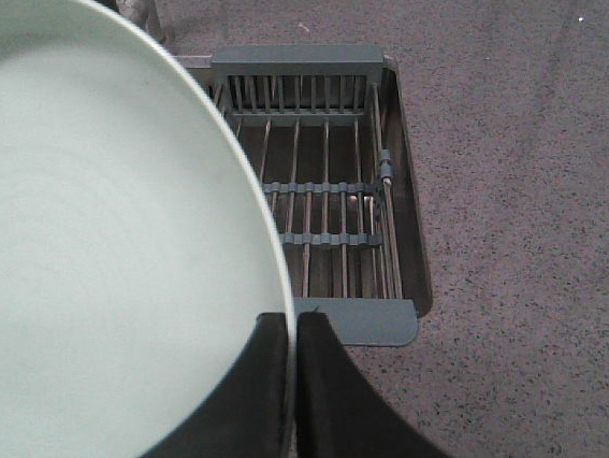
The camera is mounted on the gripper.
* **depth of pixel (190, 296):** 148 millimeters
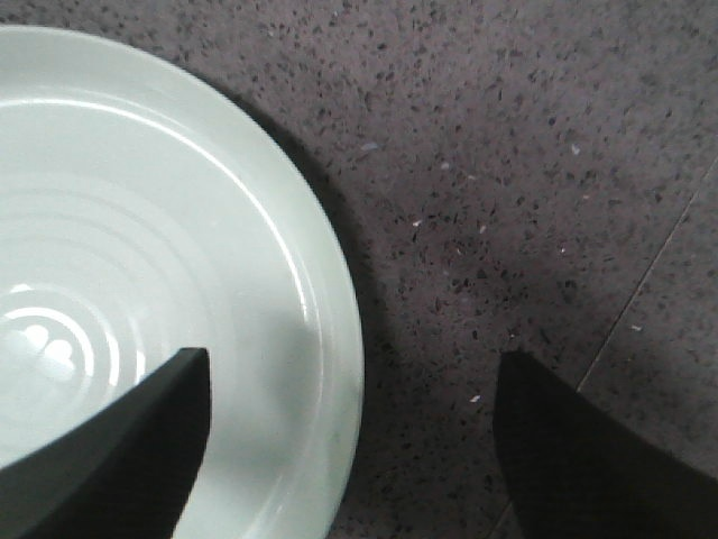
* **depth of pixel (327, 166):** 171 millimeters
